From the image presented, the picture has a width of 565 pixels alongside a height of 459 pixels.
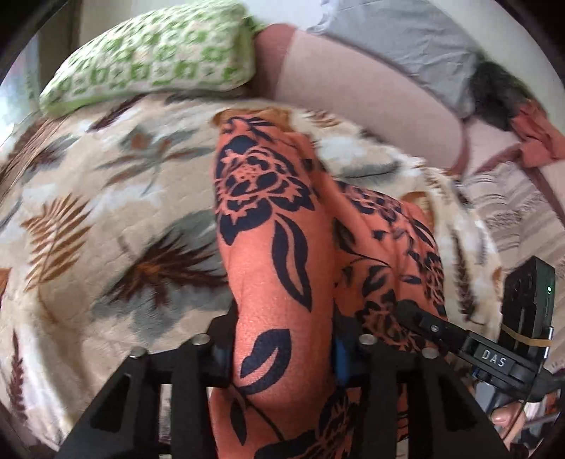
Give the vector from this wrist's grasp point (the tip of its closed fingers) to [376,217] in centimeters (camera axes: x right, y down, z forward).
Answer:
(7.6, -5.5, 3.0)

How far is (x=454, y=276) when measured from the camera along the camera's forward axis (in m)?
0.288

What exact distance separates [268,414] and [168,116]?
0.398 meters

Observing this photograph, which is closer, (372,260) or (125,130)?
(372,260)

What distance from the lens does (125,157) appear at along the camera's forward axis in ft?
0.727

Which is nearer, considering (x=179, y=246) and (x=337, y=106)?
(x=179, y=246)

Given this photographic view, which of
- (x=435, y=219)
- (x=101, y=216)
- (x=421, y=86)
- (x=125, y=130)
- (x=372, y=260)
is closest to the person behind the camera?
(x=372, y=260)

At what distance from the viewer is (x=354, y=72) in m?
0.388

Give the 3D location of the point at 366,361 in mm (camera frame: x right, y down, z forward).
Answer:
(32, 45, 69)

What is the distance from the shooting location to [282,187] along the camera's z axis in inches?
3.97

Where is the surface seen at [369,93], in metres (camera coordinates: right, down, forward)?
(0.220, -0.375, 0.414)

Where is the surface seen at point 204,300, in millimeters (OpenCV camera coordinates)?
(-66, 49, 171)

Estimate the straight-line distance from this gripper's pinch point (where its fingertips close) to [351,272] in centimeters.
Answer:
4.7

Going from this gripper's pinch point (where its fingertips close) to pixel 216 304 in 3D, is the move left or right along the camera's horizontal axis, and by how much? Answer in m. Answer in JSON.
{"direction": "left", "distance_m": 0.055}

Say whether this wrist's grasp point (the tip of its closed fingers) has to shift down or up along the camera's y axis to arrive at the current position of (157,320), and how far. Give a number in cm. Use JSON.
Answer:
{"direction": "down", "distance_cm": 2.8}

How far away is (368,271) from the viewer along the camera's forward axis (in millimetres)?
134

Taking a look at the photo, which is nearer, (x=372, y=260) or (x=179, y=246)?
(x=372, y=260)

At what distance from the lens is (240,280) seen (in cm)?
8.9

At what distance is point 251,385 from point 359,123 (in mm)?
575

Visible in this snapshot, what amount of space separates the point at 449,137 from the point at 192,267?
0.762 meters

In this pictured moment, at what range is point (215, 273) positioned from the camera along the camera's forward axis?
7.40 inches

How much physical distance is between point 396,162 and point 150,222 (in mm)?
483

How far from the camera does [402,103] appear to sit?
0.425 meters

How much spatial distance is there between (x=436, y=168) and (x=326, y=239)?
0.693 m

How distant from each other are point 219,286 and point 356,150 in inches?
14.19

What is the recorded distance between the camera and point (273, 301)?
0.258 ft

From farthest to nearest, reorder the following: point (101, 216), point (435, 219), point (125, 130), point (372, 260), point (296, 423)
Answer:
1. point (435, 219)
2. point (125, 130)
3. point (101, 216)
4. point (372, 260)
5. point (296, 423)
